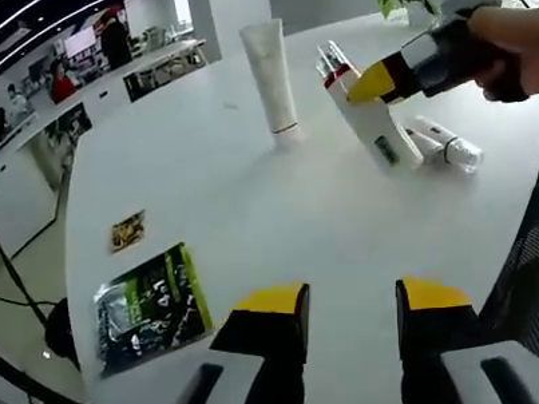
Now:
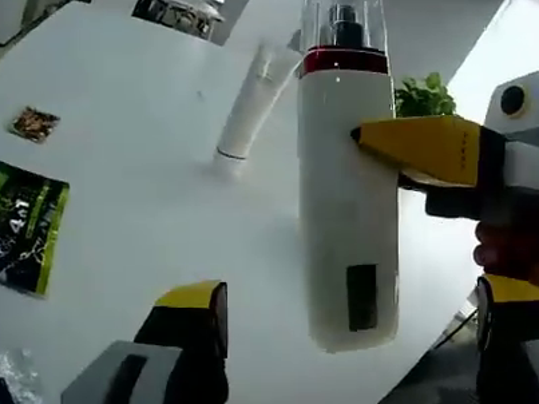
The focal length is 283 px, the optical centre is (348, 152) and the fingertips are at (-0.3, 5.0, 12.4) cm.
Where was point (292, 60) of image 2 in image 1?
[276, 26]
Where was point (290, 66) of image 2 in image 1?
[277, 30]
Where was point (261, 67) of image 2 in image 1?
[257, 50]
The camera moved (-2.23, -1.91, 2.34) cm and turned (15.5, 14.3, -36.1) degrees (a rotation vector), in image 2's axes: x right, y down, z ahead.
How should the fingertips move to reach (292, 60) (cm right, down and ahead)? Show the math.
In image 1: (276, 26)
Lens distortion: too large to triangulate
Depth by eye ≈ 32.4 cm
Right of the camera ≈ -6.8 cm
Down from the camera ≈ -11.1 cm
From the fingertips = (right, down, depth) − fingertips = (-6.8, -11.1, 32.4) − (-0.3, 5.0, 12.4) = (-6.5, -16.1, 20.0) cm
Between the fingers? no
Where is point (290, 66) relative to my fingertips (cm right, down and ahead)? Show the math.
In image 1: (277, 30)
Lens distortion: too large to triangulate
Depth by eye ≈ 32.7 cm
Right of the camera ≈ -7.0 cm
Down from the camera ≈ -10.5 cm
From the fingertips = (right, down, depth) − fingertips = (-7.0, -10.5, 32.7) − (-0.3, 5.0, 12.4) = (-6.7, -15.5, 20.3) cm
Between the fingers? no
